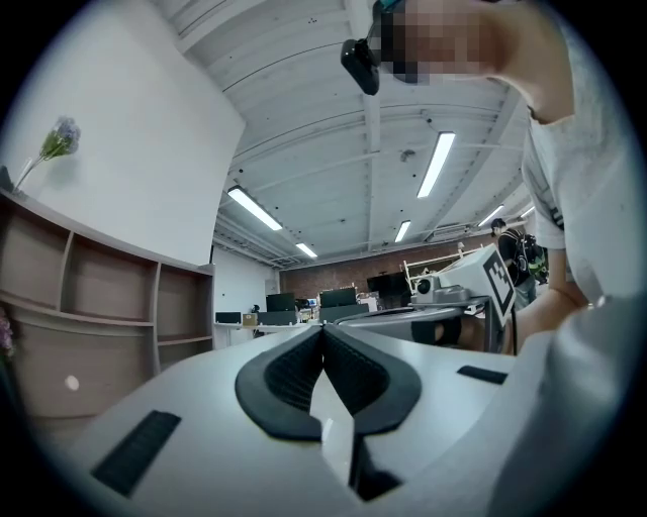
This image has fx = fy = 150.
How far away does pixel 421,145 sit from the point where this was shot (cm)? Roughly 148.9 cm.
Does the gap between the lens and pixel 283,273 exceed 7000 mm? no
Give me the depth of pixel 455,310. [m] The camera is 0.099 m from pixel 455,310.
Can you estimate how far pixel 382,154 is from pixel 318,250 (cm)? Somewhere around 339.3 cm.
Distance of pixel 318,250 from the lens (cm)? Somewhere near 470.1 cm.
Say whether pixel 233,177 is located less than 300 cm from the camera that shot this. yes
